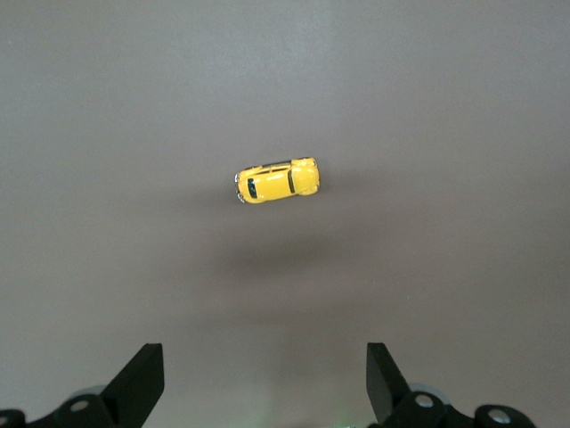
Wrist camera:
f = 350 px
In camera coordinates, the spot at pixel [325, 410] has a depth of five hundred seventy-nine millimetres.
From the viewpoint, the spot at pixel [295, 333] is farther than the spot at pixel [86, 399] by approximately four hundred twenty-five millimetres.
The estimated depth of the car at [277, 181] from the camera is four hundred thirty millimetres.
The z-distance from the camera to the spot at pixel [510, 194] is four hundred seventy-six millimetres.
